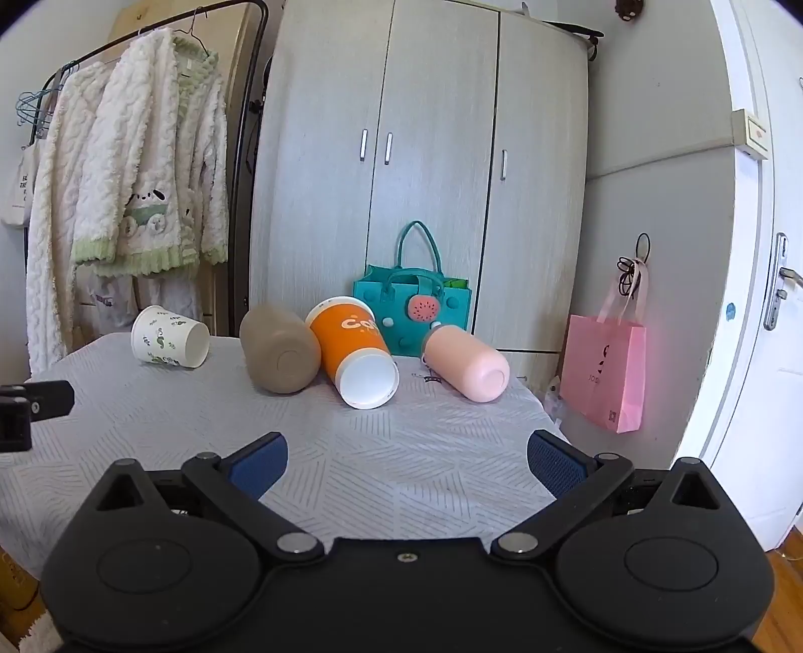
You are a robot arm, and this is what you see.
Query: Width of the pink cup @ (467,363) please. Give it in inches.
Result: Just about 2.3 inches.
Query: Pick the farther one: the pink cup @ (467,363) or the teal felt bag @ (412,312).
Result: I'd go with the teal felt bag.
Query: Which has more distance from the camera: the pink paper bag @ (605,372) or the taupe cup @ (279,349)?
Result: That's the pink paper bag.
